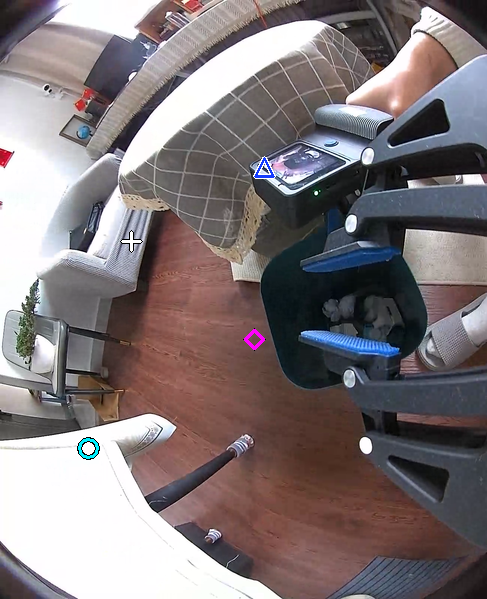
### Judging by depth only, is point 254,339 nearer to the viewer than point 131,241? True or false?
True.

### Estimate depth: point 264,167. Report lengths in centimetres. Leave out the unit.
16.4

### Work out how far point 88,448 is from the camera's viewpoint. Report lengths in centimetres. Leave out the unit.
24.1

